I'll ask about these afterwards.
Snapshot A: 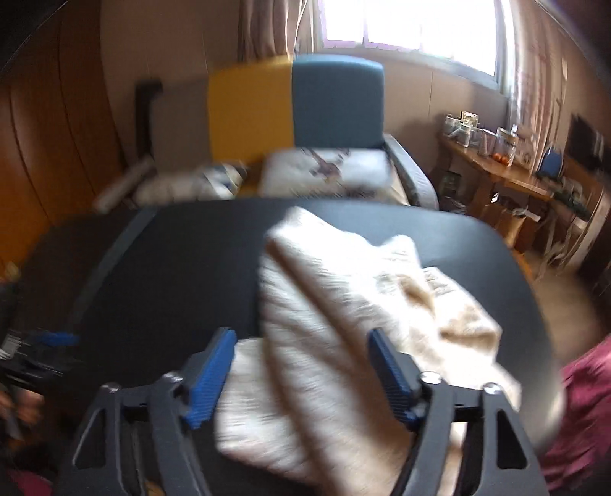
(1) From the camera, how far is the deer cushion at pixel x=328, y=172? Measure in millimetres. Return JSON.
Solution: {"value_mm": 734}
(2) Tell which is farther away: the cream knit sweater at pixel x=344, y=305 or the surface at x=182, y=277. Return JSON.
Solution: {"value": "surface at x=182, y=277"}
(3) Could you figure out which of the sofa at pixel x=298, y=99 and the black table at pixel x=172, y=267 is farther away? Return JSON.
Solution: {"value": "sofa"}
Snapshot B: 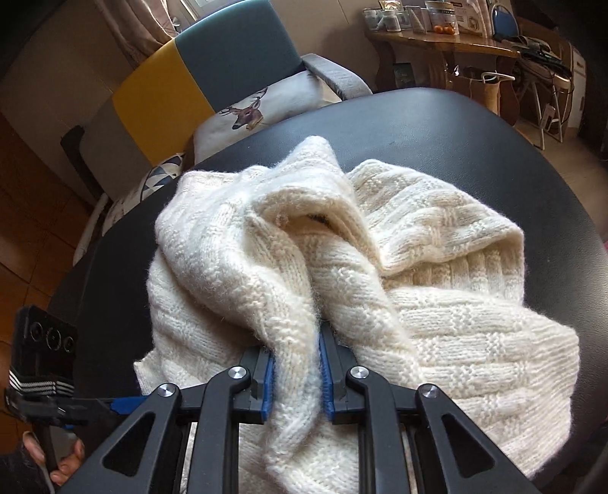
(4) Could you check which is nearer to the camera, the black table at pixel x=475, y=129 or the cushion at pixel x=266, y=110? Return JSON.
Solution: {"value": "black table"}
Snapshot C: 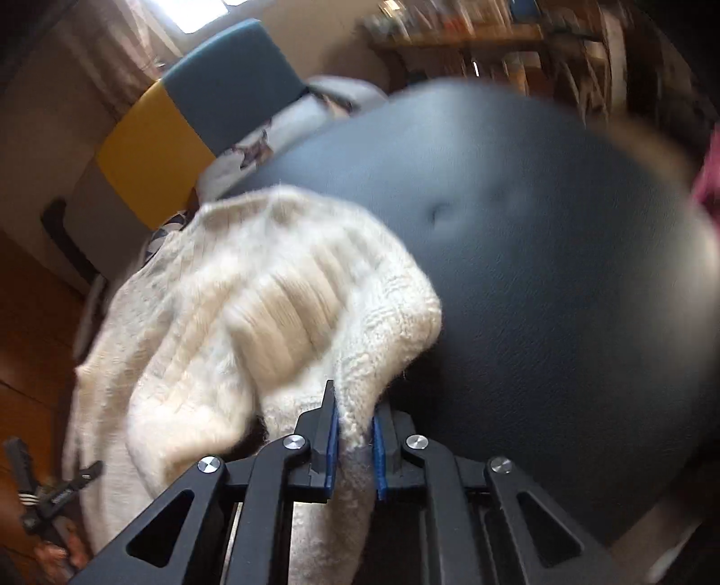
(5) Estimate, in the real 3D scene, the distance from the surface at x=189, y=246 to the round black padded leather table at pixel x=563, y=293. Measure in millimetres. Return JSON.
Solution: {"value_mm": 374}
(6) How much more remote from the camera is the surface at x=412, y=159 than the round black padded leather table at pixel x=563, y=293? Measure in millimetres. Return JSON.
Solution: {"value_mm": 104}
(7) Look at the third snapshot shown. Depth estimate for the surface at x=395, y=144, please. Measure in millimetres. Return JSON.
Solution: {"value_mm": 255}
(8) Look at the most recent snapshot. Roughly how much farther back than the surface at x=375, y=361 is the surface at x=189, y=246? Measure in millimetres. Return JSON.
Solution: {"value_mm": 193}
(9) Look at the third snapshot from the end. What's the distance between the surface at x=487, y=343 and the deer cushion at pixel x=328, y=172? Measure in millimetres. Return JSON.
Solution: {"value_mm": 667}
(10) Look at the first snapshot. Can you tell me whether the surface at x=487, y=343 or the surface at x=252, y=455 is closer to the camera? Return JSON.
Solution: {"value": "surface at x=252, y=455"}
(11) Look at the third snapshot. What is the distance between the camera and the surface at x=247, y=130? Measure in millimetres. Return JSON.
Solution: {"value_mm": 674}
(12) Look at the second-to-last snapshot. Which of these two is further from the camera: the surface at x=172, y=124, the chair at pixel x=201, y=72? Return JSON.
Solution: {"value": "surface at x=172, y=124"}
